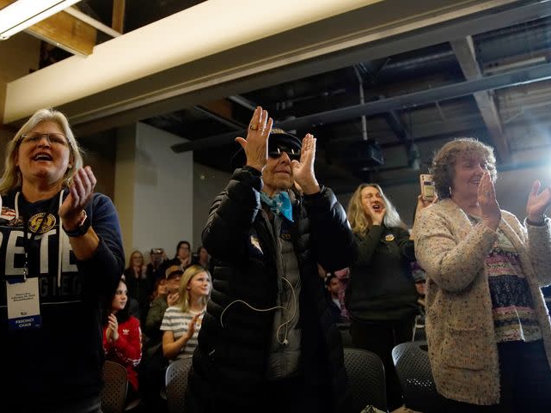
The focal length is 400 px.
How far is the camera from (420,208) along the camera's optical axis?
1953mm

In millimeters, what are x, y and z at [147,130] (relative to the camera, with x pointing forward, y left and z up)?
(6331, 2085, 1243)

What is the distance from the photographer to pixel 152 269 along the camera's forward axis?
5666 millimetres

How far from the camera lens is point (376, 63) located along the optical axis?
531 centimetres

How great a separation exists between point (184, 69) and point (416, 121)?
5464 mm

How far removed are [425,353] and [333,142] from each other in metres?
6.22

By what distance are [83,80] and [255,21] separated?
200cm

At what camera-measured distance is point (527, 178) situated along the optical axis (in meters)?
8.27

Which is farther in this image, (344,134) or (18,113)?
(344,134)

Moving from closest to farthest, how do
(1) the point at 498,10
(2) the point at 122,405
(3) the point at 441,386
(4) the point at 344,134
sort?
1. (3) the point at 441,386
2. (2) the point at 122,405
3. (1) the point at 498,10
4. (4) the point at 344,134

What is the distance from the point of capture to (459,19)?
269 centimetres

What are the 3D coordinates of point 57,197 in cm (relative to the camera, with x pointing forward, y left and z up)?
(111, 63, 3)

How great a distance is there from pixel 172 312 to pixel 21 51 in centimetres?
428

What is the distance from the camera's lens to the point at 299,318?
1171 millimetres

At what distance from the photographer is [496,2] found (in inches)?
100

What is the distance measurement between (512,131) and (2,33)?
843 cm

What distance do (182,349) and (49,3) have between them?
240cm

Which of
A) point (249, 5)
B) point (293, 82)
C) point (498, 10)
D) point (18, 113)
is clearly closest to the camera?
point (498, 10)

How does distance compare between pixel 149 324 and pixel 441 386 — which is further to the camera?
pixel 149 324

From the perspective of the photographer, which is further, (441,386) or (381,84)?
(381,84)

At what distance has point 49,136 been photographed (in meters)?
1.15

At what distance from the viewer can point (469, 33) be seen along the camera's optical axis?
2.89 metres

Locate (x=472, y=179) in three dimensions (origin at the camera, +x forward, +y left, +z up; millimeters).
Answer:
(1402, -666, 91)
